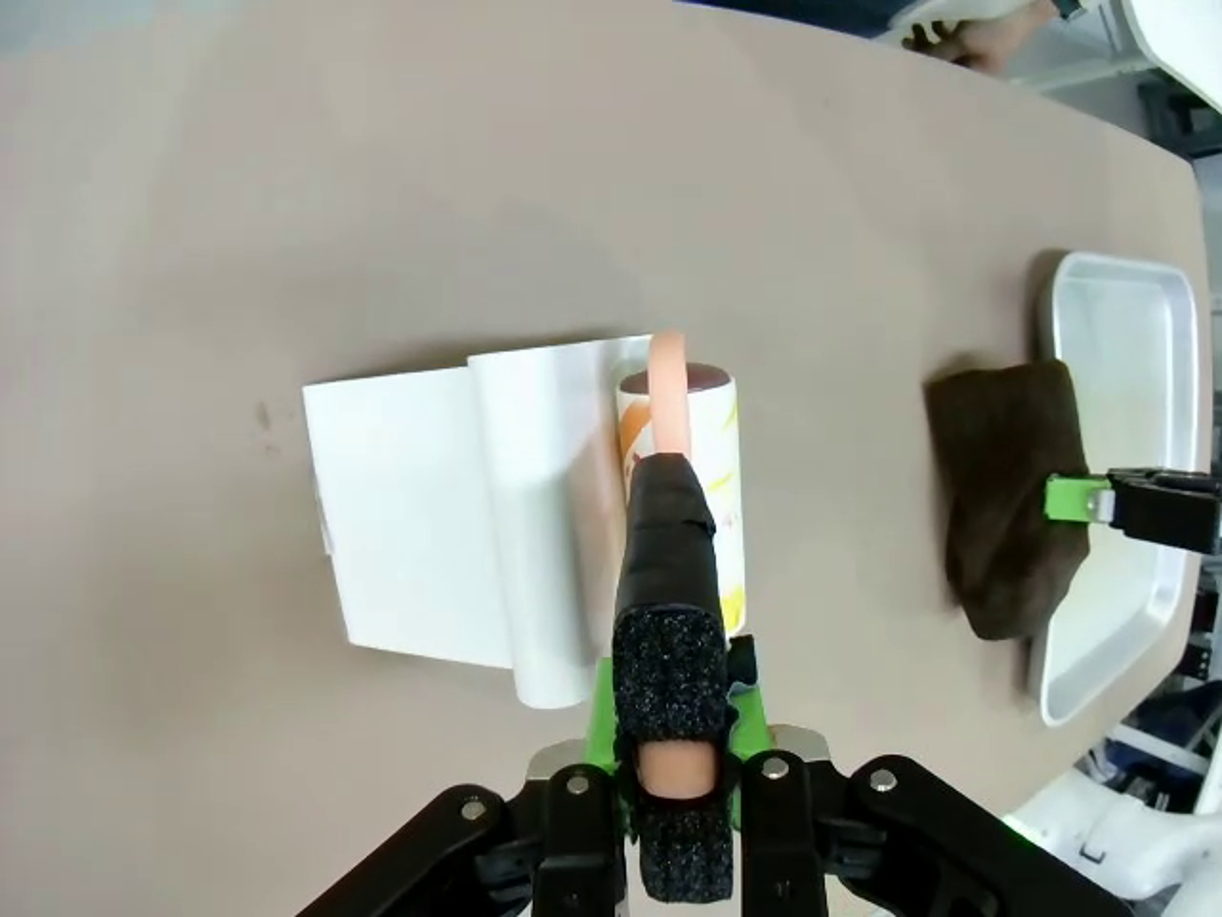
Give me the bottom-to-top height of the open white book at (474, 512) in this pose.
8.9 cm

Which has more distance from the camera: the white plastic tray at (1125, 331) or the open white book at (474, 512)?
The white plastic tray

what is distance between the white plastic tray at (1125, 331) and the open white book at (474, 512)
54.7 cm

